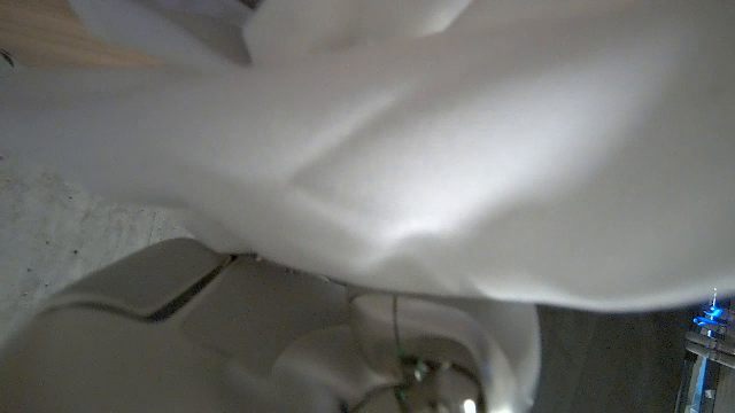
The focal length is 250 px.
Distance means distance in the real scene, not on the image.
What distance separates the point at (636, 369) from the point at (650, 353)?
around 0.069 metres
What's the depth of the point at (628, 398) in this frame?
around 0.874 metres
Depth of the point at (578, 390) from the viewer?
around 0.866 metres
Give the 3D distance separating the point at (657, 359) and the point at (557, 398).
around 0.365 metres
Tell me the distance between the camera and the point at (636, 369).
around 0.869 metres
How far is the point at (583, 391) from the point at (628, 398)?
around 0.162 metres
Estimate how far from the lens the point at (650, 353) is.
around 0.868 metres
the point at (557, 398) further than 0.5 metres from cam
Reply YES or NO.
YES
